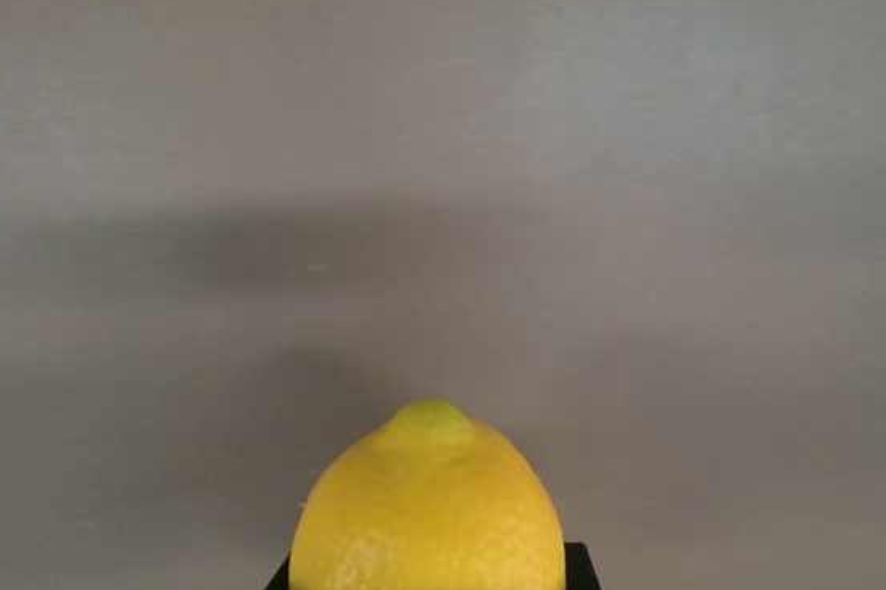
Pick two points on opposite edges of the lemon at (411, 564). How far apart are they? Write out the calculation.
Physical size: about 5.6 cm
Edge pixels: (290, 564), (563, 564)
Size in pixels = 563 - 290 = 273 px
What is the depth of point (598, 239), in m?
0.225
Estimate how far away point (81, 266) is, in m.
0.225
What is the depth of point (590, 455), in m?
0.249
